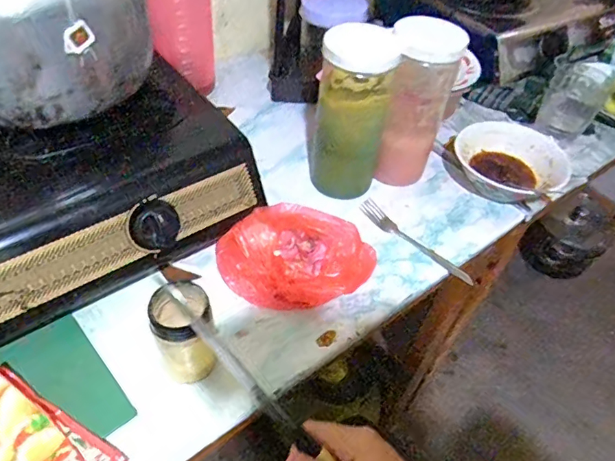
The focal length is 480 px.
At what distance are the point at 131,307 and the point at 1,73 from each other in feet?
0.853

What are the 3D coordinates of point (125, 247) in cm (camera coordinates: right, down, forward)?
(-18.9, 1.8, 50.4)

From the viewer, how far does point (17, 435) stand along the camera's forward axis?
40.8 centimetres

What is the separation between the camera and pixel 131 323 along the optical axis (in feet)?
1.693

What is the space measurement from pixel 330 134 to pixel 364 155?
66 mm

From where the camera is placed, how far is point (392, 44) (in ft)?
1.877

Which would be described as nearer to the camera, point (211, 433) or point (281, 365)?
point (211, 433)

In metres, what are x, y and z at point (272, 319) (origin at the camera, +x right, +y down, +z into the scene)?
(-0.038, 0.098, 0.532)

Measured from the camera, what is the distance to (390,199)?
68.1 centimetres

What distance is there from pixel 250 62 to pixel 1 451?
72.6 cm

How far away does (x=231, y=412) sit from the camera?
464 millimetres

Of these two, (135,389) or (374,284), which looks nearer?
(135,389)

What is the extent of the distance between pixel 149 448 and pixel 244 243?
0.752 ft

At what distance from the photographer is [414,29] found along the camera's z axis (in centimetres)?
57.5

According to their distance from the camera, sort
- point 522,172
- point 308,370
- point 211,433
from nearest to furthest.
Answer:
1. point 211,433
2. point 308,370
3. point 522,172

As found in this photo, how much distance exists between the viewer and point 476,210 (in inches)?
27.30

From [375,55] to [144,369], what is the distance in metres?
0.429

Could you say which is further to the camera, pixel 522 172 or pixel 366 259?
pixel 522 172

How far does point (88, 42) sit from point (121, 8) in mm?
54

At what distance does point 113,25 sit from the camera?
18.64 inches

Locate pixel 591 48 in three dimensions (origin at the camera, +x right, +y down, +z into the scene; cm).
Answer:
(59.1, -38.0, 100.6)

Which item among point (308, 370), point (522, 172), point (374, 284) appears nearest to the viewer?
point (308, 370)

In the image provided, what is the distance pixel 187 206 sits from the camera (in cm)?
53.7
